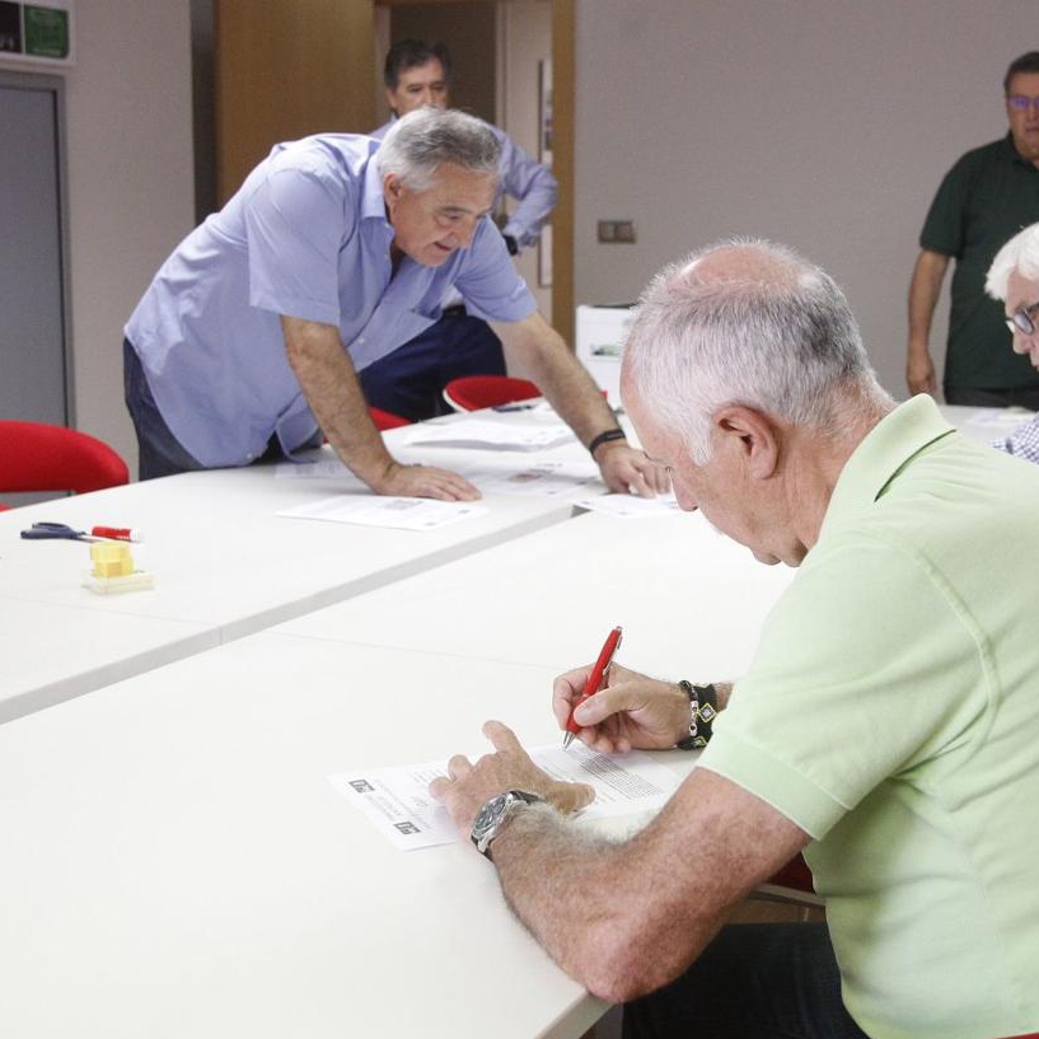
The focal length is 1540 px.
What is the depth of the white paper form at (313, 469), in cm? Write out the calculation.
Opposite edges: (271, 467), (349, 470)
True size ≈ 17.3 cm
Apparent size = sqrt((349 - 271)^2 + (470 - 467)^2) = 78 px
Depth = focal length * true size / apparent size = 1540 * 17.3 / 78 = 341.6 cm
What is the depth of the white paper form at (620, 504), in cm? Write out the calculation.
Opposite edges: (574, 505), (679, 507)
True size ≈ 21.5 cm
Apparent size = sqrt((679 - 574)^2 + (507 - 505)^2) = 105 px
Depth = focal length * true size / apparent size = 1540 * 21.5 / 105 = 315.3 cm
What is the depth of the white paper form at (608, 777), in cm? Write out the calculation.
Opposite edges: (354, 806), (693, 761)
True size ≈ 35.4 cm
Apparent size = sqrt((693 - 354)^2 + (806 - 761)^2) = 342 px
Depth = focal length * true size / apparent size = 1540 * 35.4 / 342 = 159.4 cm
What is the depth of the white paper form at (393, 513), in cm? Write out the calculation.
Opposite edges: (276, 513), (486, 508)
True size ≈ 39.8 cm
Apparent size = sqrt((486 - 276)^2 + (513 - 508)^2) = 210 px
Depth = focal length * true size / apparent size = 1540 * 39.8 / 210 = 291.9 cm
